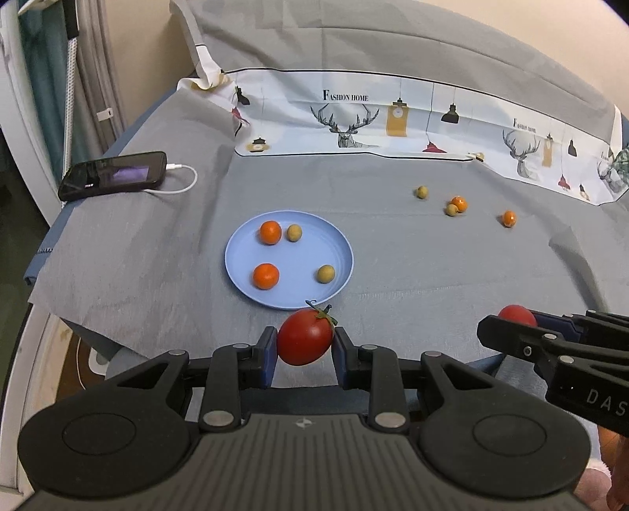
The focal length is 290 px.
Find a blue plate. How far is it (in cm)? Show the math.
Location: (239, 271)
Edge pixels: (224, 251), (352, 269)
Size in pixels = √((352 − 224)² + (269 − 251)²) = 129 px
Actual size ≈ 19.6 cm
Depth = focal length × actual size ÷ size in pixels = 290 × 19.6 ÷ 129 = 44.1 cm
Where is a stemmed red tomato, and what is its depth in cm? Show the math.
Location: (305, 337)
Edge pixels: (295, 312), (319, 358)
Size in pixels = √((319 − 295)² + (358 − 312)²) = 52 px
Actual size ≈ 2.5 cm
Depth = focal length × actual size ÷ size in pixels = 290 × 2.5 ÷ 52 = 13.9 cm
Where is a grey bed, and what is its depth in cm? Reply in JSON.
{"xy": [412, 267], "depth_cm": 47.6}
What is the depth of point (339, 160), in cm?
66.2
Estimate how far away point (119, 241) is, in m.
0.277
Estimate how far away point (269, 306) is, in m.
0.390
